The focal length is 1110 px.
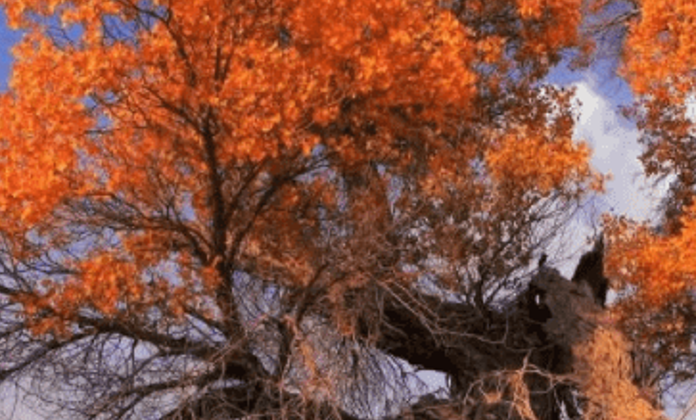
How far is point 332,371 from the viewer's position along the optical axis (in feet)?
36.3

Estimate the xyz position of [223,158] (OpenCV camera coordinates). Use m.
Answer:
(-1.11, -0.47, 10.18)

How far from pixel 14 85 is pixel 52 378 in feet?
10.2

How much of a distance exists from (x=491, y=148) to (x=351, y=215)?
6.57 feet

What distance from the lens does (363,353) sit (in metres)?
11.5

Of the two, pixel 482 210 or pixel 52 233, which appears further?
pixel 482 210

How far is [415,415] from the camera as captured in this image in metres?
12.0

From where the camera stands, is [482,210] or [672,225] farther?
[672,225]

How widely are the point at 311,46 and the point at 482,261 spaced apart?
335 centimetres

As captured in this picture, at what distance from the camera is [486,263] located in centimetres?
1217

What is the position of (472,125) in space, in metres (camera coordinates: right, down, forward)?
(1.44, -0.97, 12.72)

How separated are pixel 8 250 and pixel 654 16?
9208 millimetres

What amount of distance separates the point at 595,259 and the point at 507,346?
213 cm

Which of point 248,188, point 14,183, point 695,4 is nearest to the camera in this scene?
point 14,183

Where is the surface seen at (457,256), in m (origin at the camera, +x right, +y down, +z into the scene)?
(1.18, 0.49, 11.90)

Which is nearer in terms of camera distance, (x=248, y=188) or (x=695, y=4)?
(x=248, y=188)

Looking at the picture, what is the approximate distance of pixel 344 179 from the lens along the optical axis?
11.8 metres

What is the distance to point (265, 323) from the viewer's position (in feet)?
35.7

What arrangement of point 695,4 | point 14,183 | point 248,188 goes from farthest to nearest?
point 695,4 > point 248,188 > point 14,183

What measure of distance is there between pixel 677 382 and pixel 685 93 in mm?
4059

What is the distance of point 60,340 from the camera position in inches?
425

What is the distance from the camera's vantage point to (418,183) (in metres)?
11.9

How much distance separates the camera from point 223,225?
35.2 feet
